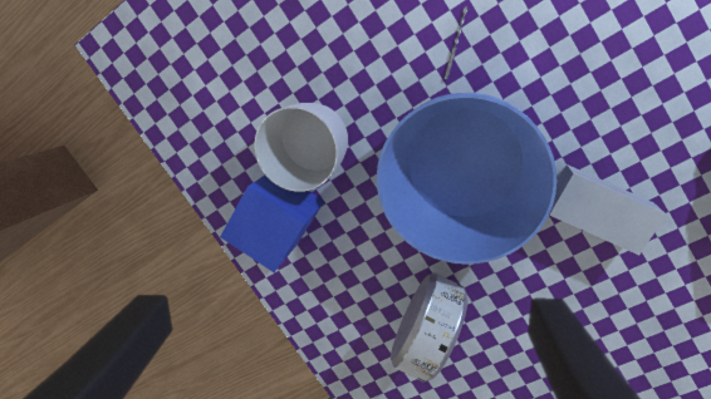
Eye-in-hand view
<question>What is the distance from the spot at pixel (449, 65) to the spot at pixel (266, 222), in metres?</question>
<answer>0.196 metres</answer>
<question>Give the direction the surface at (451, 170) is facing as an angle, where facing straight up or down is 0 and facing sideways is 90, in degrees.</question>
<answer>0 deg</answer>
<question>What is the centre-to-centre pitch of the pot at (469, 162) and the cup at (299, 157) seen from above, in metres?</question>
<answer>0.133 metres</answer>
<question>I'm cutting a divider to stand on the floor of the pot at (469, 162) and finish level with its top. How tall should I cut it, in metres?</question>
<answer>0.056 metres</answer>
